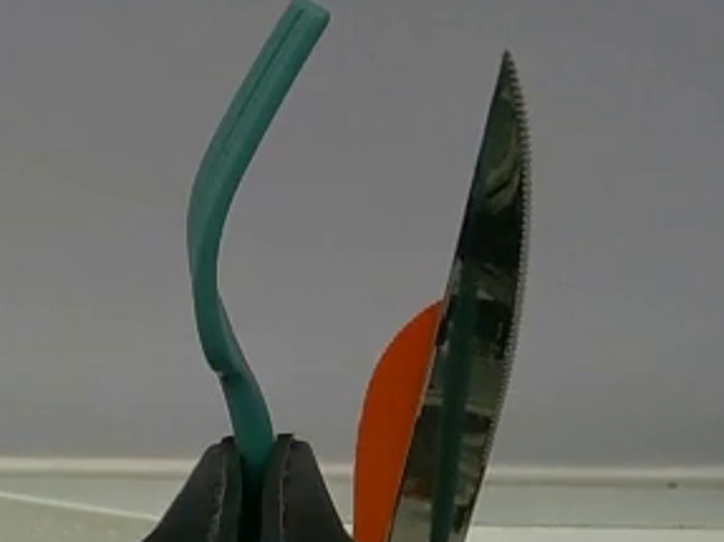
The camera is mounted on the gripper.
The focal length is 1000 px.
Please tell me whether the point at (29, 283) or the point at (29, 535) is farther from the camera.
point at (29, 283)
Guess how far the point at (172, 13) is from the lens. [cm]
32
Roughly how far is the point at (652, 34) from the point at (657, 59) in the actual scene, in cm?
1
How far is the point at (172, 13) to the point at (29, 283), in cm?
13
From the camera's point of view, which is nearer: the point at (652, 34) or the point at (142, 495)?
point at (652, 34)
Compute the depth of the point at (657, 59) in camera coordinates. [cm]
32
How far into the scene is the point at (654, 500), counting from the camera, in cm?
44
